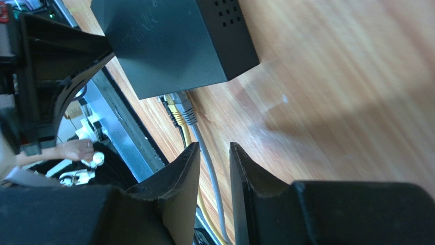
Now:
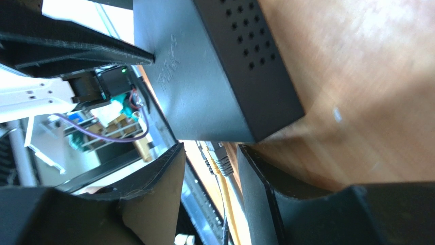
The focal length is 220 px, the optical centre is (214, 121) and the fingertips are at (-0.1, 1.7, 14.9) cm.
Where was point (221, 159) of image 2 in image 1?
[187, 110]
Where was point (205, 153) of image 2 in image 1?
[171, 108]
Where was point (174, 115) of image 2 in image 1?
[143, 74]
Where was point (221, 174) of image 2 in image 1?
[186, 124]
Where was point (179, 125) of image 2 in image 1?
[148, 84]
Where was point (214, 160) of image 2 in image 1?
[181, 112]
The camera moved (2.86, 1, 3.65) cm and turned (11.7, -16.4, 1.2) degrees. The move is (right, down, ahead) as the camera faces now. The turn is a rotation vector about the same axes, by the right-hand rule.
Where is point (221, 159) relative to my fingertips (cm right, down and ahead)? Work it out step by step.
Same point in image 1: (187, 110)
Lens distortion: small
Without the rotation = (187, 110) rotated by (-11.7, 16.4, -1.2) degrees = (251, 155)
Parallax in x = 251 − 221 = 30 px
Pixels from centre = 251 − 214 = 37 px
Depth = (focal length × move right − pixels from centre × move ahead) / parallax = (220 × 2.86 − 37 × 3.65) / 30 = (629.2 − 135.05) / 30 = 494.15 / 30 = 16.5 cm
Right of the camera = (x − centre x) × depth / focal length = (221 − 214) × 16.5 / 220 = 0.5 cm
Down from the camera = (y − centre y) × depth / focal length = (159 − 121) × 16.5 / 220 = 2.9 cm
From the fingertips = (right, down, depth) − fingertips = (0.5, 2.9, 16.5) − (-0.1, 1.7, 14.9) = (0.6, 1.2, 1.6) cm
Between the fingers? no
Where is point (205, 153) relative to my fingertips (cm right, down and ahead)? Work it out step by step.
Same point in image 1: (171, 108)
Lens distortion: small
Without the rotation = (171, 108) rotated by (-11.7, 16.4, -1.2) degrees = (235, 154)
Parallax in x = 235 − 205 = 30 px
Pixels from centre = 235 − 214 = 21 px
Depth = (focal length × move right − pixels from centre × move ahead) / parallax = (220 × 2.86 − 21 × 3.65) / 30 = (629.2 − 76.65) / 30 = 552.55 / 30 = 18.4 cm
Right of the camera = (x − centre x) × depth / focal length = (205 − 214) × 18.4 / 220 = -0.8 cm
Down from the camera = (y − centre y) × depth / focal length = (153 − 121) × 18.4 / 220 = 2.7 cm
From the fingertips = (right, down, depth) − fingertips = (-0.8, 2.7, 18.4) − (-0.1, 1.7, 14.9) = (-0.7, 1.0, 3.5) cm
Between the fingers? no
